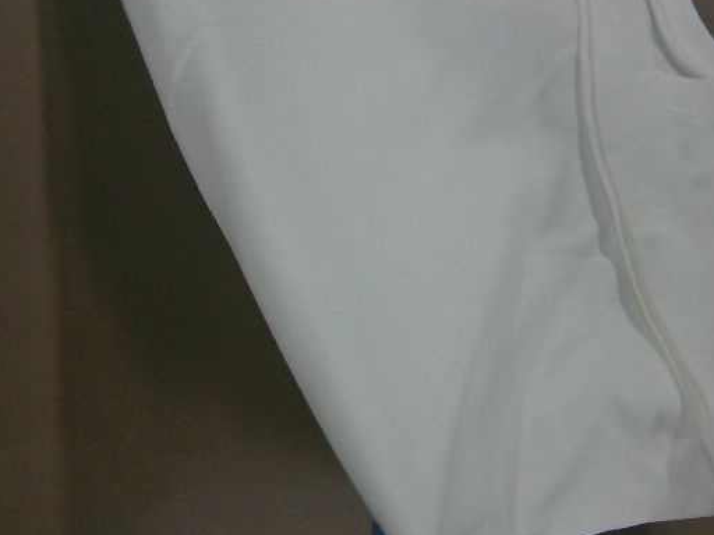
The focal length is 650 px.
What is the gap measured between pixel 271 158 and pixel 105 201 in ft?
0.341

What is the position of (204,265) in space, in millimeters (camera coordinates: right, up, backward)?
(-65, 1, -280)

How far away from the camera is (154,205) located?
0.897 ft

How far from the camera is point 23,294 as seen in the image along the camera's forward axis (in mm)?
253

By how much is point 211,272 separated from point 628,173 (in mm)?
206

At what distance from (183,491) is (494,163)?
189 millimetres

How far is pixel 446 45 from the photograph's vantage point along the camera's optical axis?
0.268 meters

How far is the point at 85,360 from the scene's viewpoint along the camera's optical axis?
26.1 cm

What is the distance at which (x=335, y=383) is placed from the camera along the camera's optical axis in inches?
6.75

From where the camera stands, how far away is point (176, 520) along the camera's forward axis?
10.66 inches

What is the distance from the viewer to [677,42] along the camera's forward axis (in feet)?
1.167

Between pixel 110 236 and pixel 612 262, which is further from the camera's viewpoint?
pixel 612 262

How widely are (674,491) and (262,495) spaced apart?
17.9 cm

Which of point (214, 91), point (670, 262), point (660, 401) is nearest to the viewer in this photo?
point (214, 91)

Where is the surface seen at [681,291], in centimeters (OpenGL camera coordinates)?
(15.9, -1.2, -31.3)

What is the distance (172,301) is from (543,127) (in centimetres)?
18.4

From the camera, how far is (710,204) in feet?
1.117

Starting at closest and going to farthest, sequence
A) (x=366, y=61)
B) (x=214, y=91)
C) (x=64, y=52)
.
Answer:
(x=214, y=91)
(x=366, y=61)
(x=64, y=52)

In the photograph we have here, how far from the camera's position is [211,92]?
7.65 inches

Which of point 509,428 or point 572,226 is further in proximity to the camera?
point 572,226

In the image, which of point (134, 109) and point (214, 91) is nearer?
point (214, 91)

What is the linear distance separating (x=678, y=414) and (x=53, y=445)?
0.866 ft

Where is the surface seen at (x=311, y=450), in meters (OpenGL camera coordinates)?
(-0.020, -0.083, -0.295)
